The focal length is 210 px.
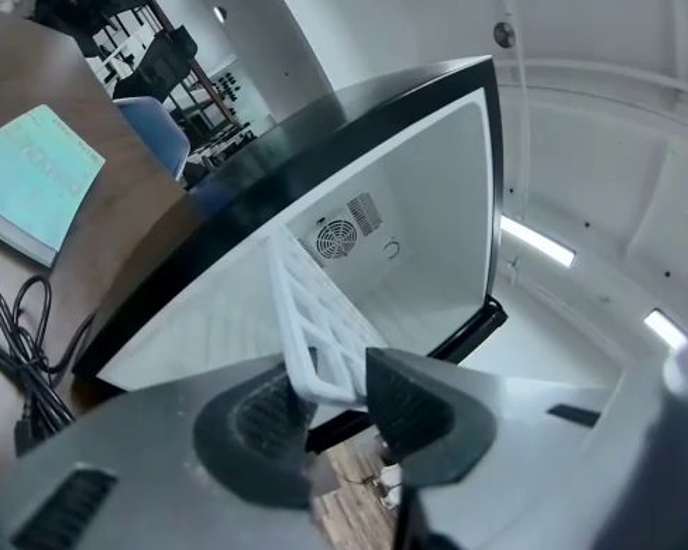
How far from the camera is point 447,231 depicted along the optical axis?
12.24 inches

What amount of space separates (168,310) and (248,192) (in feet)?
0.326

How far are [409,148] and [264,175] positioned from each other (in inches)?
8.50

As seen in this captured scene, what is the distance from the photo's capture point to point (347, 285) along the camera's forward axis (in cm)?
47.6

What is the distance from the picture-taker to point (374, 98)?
0.373 ft

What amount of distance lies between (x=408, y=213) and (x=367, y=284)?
193mm

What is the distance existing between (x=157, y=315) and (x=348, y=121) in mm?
171

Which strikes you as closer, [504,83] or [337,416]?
[337,416]

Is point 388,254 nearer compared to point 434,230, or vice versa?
point 434,230

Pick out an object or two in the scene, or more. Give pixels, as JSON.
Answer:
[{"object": "shelf", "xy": [316, 322]}]

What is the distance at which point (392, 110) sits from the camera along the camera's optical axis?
10.3 centimetres

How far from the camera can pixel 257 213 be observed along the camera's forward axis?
0.109 meters

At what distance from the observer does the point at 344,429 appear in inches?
14.55

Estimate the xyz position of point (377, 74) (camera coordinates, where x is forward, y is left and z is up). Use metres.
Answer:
(1.851, -0.401, 2.360)

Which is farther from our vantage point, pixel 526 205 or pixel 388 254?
pixel 526 205

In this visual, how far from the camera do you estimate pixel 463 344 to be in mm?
367

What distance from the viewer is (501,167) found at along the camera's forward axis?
172 millimetres

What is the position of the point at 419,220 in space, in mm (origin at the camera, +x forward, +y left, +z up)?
(367, -138, 97)
